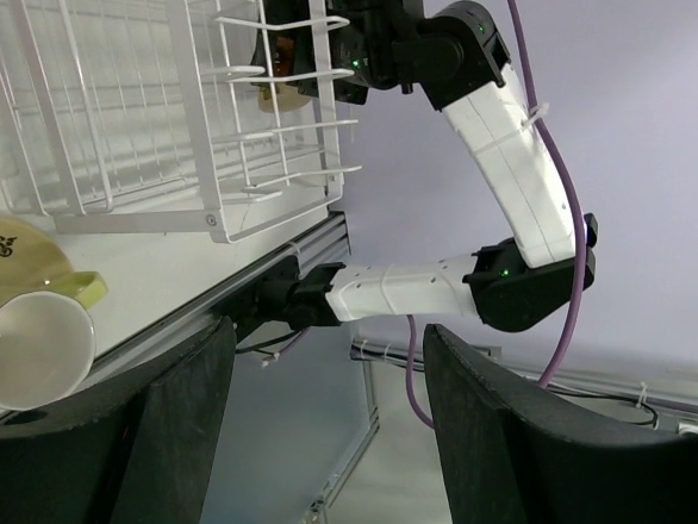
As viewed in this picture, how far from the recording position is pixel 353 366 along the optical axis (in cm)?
102.8

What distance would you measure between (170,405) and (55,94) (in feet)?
1.466

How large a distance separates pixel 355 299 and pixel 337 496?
2.000 feet

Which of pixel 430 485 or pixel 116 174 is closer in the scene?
pixel 116 174

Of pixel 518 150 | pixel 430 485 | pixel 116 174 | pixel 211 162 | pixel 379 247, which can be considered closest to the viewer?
pixel 211 162

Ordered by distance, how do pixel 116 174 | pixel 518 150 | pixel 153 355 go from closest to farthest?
pixel 518 150 → pixel 116 174 → pixel 153 355

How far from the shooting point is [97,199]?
1.533 ft

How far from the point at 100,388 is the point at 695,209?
81.3 centimetres

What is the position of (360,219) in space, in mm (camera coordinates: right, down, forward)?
(23, -83, 931)

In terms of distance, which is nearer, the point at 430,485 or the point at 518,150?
the point at 518,150

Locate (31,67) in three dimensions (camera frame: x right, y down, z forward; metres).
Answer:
(-0.224, -0.137, 0.328)

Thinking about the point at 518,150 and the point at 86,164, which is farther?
the point at 86,164

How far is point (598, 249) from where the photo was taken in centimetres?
75.8

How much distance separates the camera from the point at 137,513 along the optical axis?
0.081 meters

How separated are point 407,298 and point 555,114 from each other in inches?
15.35

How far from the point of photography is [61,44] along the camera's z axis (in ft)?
1.413

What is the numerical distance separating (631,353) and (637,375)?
46 mm

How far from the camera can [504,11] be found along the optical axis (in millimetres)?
683

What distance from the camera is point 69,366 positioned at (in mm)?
349

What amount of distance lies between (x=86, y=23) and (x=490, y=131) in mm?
397

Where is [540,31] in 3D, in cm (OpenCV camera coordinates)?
(27.5, -33.1, 67.5)

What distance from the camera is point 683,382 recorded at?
772 millimetres

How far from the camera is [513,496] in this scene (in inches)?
2.72
